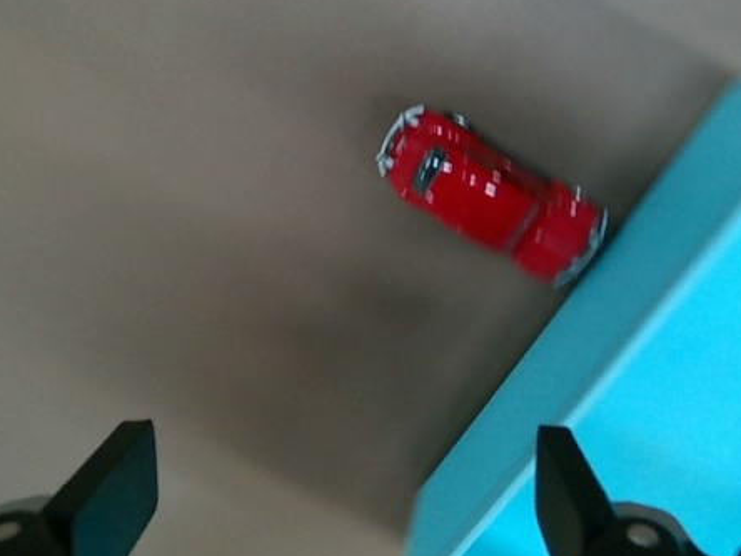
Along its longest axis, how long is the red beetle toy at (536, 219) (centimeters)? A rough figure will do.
11cm, roughly.

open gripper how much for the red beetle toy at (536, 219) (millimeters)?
It's about 42mm across.

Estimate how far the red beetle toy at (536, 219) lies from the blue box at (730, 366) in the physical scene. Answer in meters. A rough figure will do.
That's roughly 0.15m.

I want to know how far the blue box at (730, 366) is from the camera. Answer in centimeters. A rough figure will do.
It's roughly 35cm from the lens.

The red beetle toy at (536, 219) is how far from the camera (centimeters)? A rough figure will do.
Looks like 30cm.

